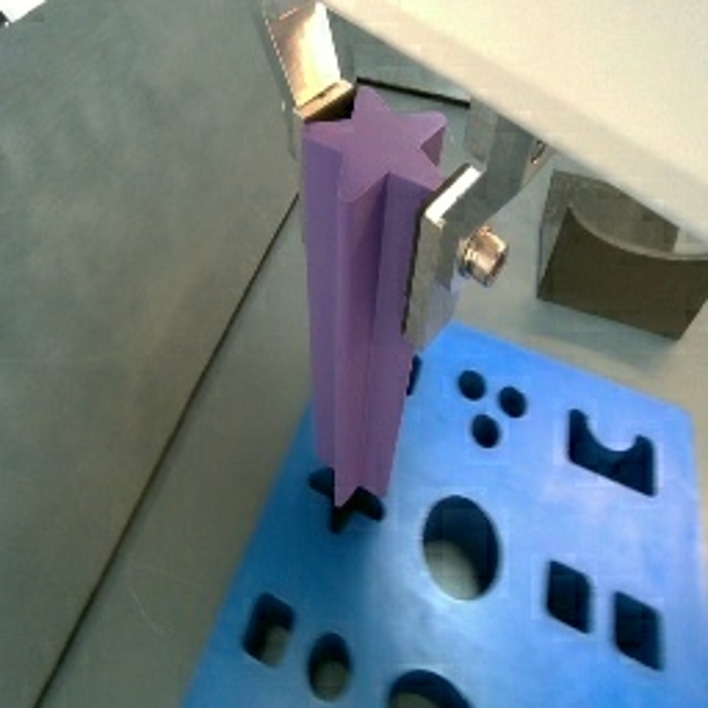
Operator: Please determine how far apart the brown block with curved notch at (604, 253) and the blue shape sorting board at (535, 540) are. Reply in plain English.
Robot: Measured point to point, the brown block with curved notch at (604, 253) and the blue shape sorting board at (535, 540) are 20.1 cm apart.
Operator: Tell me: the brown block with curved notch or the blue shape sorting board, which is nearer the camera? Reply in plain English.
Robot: Of the two, the brown block with curved notch and the blue shape sorting board, the one nearest the camera is the blue shape sorting board.
